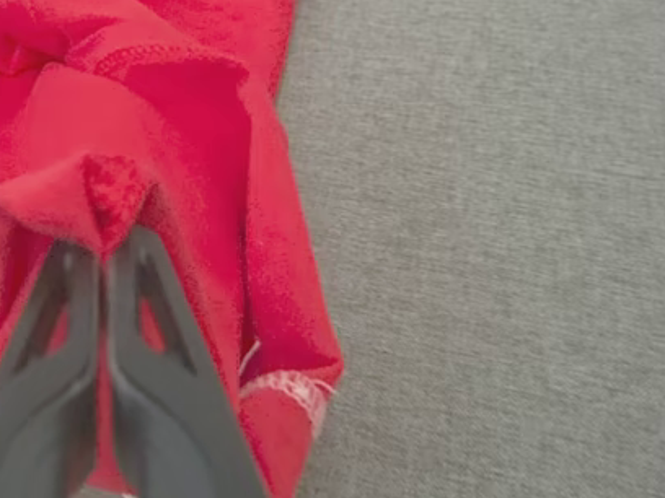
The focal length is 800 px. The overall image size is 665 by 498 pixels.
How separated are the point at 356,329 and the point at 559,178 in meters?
0.076

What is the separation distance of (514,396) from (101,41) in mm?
144

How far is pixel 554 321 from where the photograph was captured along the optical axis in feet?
0.723

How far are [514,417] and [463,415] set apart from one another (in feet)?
0.038

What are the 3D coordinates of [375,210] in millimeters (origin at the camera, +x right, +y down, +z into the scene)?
(11, -11, 235)

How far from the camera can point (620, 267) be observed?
23.0 centimetres

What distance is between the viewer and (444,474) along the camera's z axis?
7.77 inches

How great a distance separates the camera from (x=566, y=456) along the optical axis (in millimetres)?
202

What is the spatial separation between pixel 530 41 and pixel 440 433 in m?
0.139

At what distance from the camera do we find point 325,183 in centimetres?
23.9

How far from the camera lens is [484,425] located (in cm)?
20.4

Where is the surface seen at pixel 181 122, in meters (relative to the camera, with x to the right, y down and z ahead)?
(-0.039, -0.034, 0.208)

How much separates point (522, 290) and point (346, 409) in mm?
57

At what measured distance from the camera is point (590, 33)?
0.918 feet

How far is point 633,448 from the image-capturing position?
204 mm

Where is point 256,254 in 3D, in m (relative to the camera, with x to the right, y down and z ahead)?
(-0.018, 0.001, 0.186)

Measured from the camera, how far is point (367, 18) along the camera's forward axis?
27.9 centimetres
